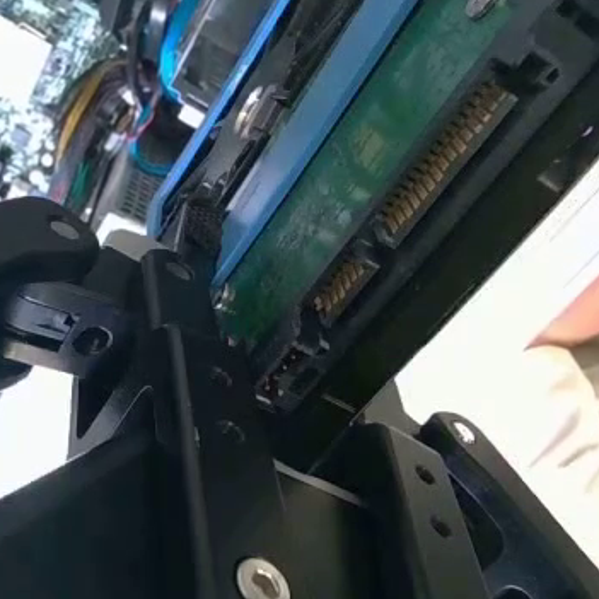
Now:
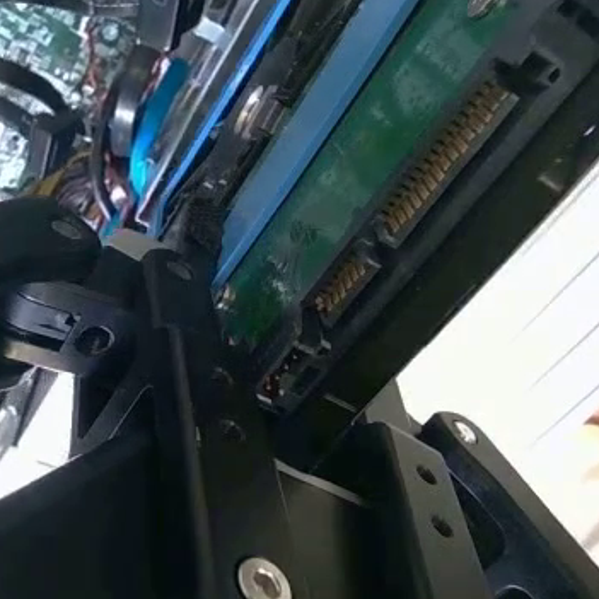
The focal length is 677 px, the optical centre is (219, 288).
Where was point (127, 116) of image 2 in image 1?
[160, 18]
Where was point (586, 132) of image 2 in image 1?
on the gripper
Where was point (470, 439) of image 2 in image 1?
on the gripper
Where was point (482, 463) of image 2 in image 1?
on the gripper
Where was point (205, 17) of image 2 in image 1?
out of view
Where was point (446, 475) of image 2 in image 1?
on the gripper
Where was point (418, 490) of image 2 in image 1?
on the gripper
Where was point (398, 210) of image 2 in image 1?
on the gripper
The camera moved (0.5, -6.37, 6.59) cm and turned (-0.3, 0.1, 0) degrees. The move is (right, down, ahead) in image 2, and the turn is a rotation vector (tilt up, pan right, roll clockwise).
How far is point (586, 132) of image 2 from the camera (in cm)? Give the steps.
Same point in image 1: it moves with the camera, so can't triangulate
Depth by eye ~ 8.1 cm
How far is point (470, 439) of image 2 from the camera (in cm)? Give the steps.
Same point in image 1: it moves with the camera, so can't triangulate
Depth by eye ~ 11.5 cm
